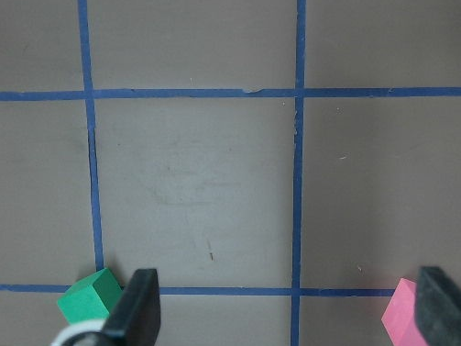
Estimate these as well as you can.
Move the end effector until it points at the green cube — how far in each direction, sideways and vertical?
8.0 inches to the left; 6.6 inches down
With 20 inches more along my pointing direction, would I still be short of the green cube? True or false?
False
